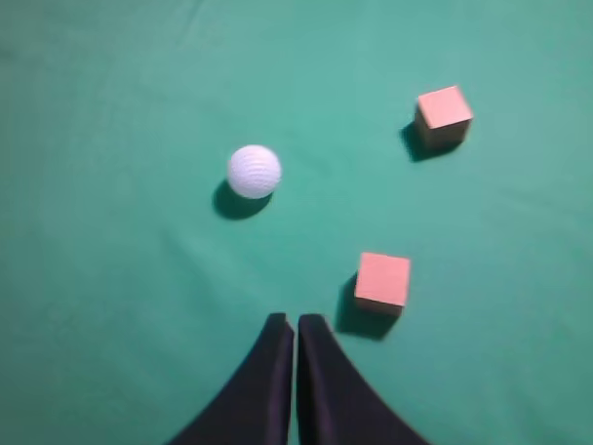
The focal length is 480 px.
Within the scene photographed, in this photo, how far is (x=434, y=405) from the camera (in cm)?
29.6

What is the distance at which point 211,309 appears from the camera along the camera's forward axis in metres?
0.33

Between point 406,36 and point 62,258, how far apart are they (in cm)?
33.1

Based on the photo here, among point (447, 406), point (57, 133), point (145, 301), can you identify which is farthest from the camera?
point (57, 133)

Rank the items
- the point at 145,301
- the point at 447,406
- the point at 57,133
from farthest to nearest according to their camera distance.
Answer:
the point at 57,133 → the point at 145,301 → the point at 447,406

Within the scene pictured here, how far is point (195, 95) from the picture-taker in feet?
1.33

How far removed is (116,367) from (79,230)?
0.358 ft

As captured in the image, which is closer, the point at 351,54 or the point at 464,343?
the point at 464,343

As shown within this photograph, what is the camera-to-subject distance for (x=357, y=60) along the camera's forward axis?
40.4cm

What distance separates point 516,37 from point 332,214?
0.22 metres

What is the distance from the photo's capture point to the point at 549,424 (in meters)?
0.29

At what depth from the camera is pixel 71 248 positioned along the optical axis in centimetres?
36.1

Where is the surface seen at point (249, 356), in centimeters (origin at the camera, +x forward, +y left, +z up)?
(9.3, 0.9, -2.6)

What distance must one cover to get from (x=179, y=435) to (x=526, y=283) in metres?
0.30

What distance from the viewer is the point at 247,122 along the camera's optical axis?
389 mm

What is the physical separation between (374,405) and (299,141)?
314 mm

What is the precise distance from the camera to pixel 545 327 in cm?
30.8

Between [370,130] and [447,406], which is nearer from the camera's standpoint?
[447,406]

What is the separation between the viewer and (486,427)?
0.29 m

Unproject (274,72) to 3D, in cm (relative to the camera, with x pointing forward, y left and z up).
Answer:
(40.7, 1.9, 12.9)

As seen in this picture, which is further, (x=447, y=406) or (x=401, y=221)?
(x=401, y=221)

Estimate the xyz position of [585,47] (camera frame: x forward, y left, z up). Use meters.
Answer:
(0.389, -0.236, 0.143)
